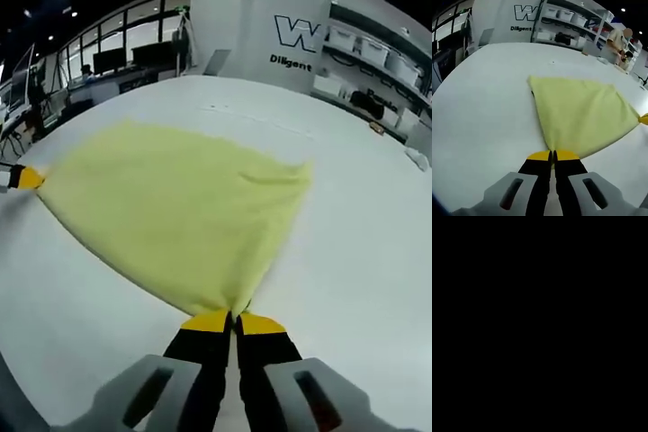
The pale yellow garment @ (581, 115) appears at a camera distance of 16.4 cm.
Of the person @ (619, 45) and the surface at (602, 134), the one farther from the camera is the person @ (619, 45).
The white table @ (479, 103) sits 17.4 cm from the camera.
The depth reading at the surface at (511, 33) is 176.1 cm.
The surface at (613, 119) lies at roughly 16.7 cm from the camera.
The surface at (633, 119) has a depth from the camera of 17.5 cm.
